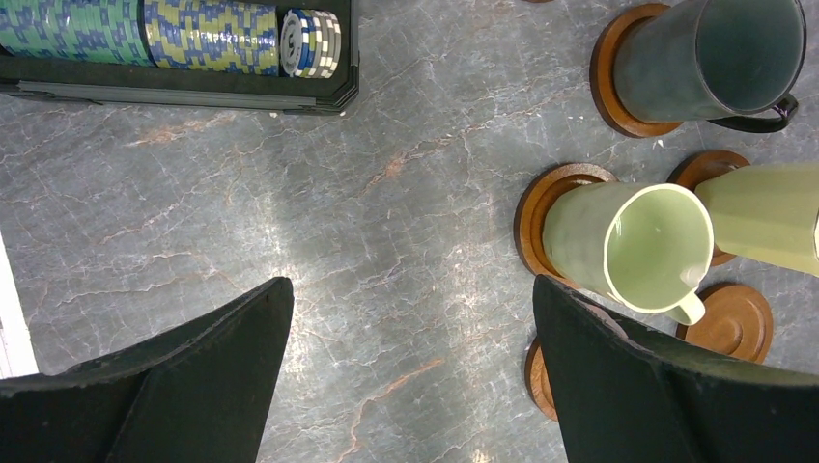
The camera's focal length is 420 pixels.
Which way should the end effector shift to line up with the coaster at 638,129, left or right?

right

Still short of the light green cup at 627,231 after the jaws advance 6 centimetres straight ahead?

yep

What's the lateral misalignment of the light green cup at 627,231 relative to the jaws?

right by 18.0 centimetres

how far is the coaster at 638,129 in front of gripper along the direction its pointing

roughly 21.5 centimetres

